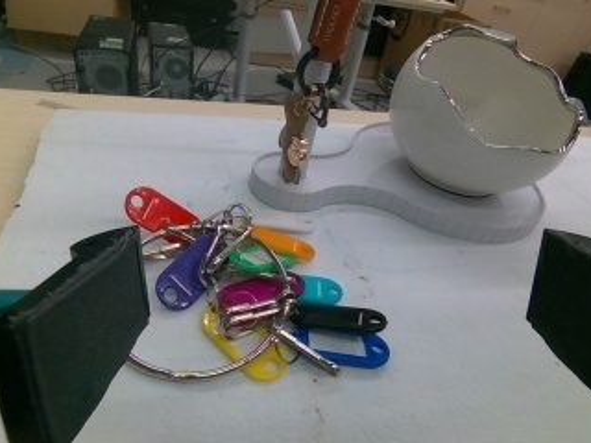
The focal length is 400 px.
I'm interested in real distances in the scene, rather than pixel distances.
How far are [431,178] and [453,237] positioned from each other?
0.05m

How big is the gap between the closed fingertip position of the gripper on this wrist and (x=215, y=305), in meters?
0.10

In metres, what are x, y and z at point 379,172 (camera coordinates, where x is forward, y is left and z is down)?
(0.316, -0.066, -0.039)

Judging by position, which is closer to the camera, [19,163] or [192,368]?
[192,368]

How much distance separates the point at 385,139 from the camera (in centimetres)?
37.2

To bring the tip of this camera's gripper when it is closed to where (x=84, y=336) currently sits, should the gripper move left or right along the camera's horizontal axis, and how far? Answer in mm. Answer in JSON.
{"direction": "left", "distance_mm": 46}

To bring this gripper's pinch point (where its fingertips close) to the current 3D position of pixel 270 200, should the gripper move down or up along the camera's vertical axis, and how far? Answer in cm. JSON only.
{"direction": "up", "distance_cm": 2.2}

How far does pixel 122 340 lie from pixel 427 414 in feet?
0.49

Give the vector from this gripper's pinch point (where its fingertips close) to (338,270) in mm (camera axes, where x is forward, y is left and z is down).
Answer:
(128, -16, 22)

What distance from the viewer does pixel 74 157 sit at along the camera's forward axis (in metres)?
0.28

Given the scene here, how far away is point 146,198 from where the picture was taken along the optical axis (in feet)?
0.71

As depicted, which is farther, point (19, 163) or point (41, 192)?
point (19, 163)

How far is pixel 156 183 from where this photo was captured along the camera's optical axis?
274 mm

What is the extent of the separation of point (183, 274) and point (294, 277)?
0.186 feet

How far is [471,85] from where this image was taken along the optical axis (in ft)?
1.12

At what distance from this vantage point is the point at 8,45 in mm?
2084

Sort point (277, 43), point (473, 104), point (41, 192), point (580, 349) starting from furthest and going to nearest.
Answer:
point (277, 43) > point (473, 104) > point (41, 192) > point (580, 349)

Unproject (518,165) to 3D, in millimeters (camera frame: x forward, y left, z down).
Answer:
(264, -148, -37)

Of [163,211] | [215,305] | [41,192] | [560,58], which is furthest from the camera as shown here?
[560,58]

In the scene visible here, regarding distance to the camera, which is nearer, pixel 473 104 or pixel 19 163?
pixel 19 163

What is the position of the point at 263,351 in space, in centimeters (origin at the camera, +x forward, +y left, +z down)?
(18.2, 1.5, 5.9)

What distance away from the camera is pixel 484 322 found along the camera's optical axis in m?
0.23

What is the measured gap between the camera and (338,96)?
6.988 ft

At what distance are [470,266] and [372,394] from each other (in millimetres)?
128

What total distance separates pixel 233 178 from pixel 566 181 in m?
0.34

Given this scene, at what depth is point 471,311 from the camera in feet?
0.77

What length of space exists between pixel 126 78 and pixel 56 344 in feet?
4.92
